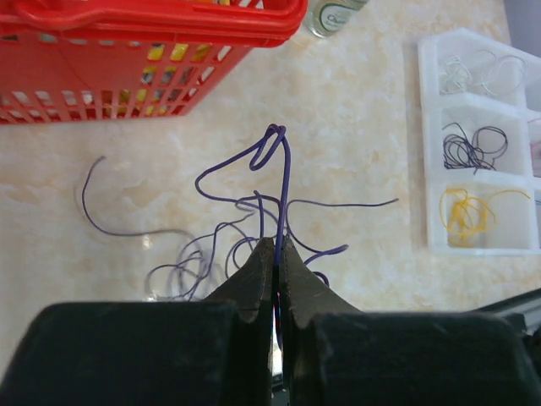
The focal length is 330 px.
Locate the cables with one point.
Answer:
(285,187)

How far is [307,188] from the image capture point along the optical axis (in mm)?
468

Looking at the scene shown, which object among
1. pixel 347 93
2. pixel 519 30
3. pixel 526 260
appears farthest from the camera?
pixel 519 30

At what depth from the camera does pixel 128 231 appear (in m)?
0.37

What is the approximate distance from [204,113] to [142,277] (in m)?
0.21

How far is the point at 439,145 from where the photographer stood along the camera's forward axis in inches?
20.61

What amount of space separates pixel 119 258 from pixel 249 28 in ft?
0.94

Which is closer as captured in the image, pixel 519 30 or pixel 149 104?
pixel 149 104

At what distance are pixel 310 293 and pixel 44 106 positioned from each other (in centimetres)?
31.8

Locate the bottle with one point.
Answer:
(334,13)

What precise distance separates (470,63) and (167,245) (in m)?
0.62

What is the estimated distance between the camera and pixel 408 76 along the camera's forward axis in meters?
0.57

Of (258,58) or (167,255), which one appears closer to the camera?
(167,255)

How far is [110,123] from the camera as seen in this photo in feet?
1.23

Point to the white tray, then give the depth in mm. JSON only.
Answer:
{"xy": [473, 177], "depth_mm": 494}

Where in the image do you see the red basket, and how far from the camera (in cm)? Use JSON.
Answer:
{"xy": [153, 25], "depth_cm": 17.0}

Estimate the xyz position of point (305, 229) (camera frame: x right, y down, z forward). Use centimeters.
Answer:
(4.3, 3.6, 45.9)

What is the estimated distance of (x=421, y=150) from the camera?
566mm

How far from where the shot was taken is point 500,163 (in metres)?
0.58

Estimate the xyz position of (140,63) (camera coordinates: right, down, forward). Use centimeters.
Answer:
(-9.6, -10.0, 23.5)

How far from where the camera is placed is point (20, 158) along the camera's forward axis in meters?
0.34
